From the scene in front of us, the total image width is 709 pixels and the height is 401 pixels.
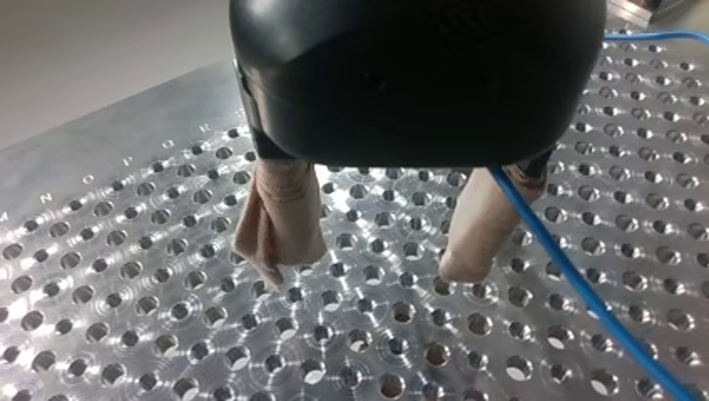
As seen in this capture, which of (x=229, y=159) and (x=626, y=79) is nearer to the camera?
(x=229, y=159)

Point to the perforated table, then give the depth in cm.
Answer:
(166, 333), 19.3 cm

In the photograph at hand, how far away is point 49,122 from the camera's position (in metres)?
0.27

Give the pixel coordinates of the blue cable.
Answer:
(577, 276)

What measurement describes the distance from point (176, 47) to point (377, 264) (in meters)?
0.20

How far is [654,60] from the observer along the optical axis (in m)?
0.28

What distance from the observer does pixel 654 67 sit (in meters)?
0.27

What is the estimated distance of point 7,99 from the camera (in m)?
0.29

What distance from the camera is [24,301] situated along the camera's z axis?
0.672 ft

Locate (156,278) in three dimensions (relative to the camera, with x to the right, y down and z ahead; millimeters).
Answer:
(-83, 25, 208)

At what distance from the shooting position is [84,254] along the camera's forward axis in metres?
0.22

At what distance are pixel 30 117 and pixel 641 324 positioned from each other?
30.9 cm

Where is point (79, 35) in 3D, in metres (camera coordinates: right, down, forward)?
(-0.179, -0.115, 0.324)

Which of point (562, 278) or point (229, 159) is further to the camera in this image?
point (229, 159)

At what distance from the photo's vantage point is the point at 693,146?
0.24 metres

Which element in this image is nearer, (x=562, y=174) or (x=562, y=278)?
(x=562, y=278)

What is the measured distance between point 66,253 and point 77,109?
10.0cm

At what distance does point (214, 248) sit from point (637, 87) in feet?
0.74

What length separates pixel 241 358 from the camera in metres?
0.18
